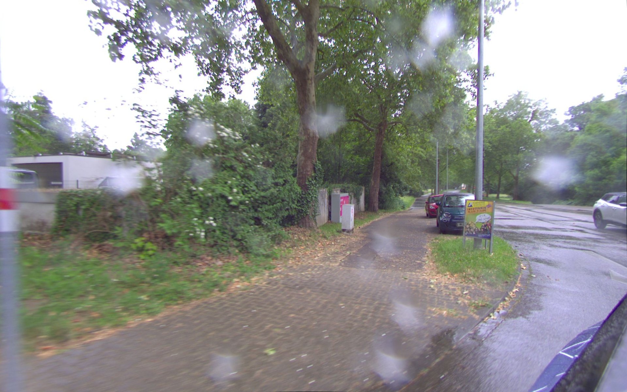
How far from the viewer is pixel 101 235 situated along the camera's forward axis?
605cm

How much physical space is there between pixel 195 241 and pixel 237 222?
1.13 m

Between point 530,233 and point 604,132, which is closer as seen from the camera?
point 530,233

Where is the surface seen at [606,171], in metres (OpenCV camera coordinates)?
(32.71, -2.25, 35.66)

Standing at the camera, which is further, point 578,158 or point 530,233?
point 578,158

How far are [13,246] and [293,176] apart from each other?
21.3 feet

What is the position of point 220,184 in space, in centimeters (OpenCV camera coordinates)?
(-175, -14, 637)

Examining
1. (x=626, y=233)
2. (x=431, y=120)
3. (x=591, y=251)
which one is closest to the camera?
(x=591, y=251)

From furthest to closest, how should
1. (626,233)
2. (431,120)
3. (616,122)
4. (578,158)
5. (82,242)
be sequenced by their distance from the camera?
1. (578,158)
2. (616,122)
3. (431,120)
4. (626,233)
5. (82,242)

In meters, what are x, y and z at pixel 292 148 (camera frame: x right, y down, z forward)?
(-0.44, -1.09, 8.30)

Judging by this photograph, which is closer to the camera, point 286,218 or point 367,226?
point 286,218

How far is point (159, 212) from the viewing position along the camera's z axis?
6.05 m

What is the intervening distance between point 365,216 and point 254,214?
1539 cm

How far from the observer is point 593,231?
12.5m

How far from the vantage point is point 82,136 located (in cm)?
587

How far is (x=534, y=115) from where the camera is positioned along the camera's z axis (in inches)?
2255

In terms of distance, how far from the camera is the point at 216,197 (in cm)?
682

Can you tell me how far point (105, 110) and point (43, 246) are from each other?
253cm

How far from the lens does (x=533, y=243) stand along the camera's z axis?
10092 mm

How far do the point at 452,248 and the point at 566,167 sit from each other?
50786mm

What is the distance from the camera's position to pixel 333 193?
17597 millimetres

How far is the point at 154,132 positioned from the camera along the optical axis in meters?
5.56

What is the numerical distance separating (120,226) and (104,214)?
1.14ft
